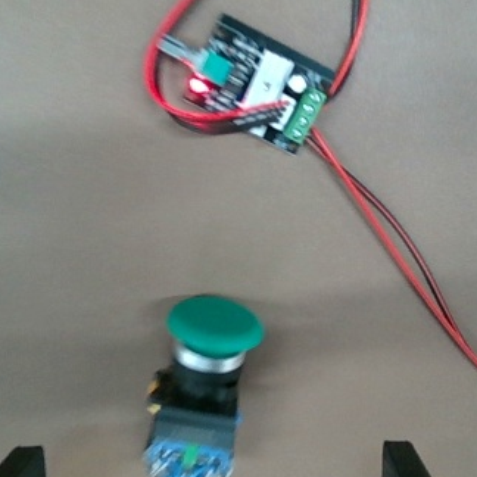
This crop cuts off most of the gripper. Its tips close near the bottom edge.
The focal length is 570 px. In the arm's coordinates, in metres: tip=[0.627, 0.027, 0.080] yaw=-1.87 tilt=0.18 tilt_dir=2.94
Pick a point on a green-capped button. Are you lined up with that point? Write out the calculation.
Green-capped button: pixel (211, 326)
Where the gripper would land: (224, 360)
Error right in the image ~ -0.004 m
Error up in the image ~ 0.011 m
Image right, in the arm's axes = (cos(yaw), sin(yaw)) = (cos(-1.87), sin(-1.87)) = (-0.295, -0.956)
Image up, in the arm's axes = (-sin(yaw), cos(yaw)) = (0.956, -0.295)
Move = error right * image right + error up * image up = -0.004 * (-0.295, -0.956) + 0.011 * (0.956, -0.295) = (0.012, 0.001) m
New position = tip + move = (0.627, 0.027) + (0.012, 0.001) = (0.639, 0.028) m
Length of the move = sqrt(0.012**2 + 0.001**2) = 0.012 m
Lined up (within 0.02 m)? 0.012 < 0.02, so yes
